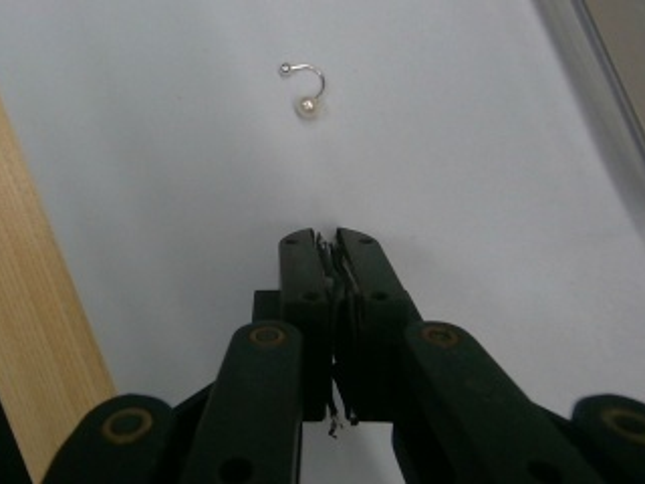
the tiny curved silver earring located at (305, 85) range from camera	115 mm
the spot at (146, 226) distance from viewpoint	118 mm
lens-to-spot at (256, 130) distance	116 mm
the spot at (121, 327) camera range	119 mm
